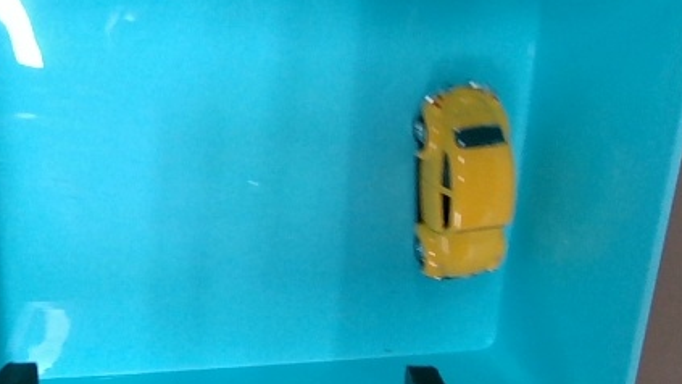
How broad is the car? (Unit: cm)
Approx. 4.7cm
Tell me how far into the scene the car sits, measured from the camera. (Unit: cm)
Approx. 30.1cm
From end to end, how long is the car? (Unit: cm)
Approx. 9.8cm
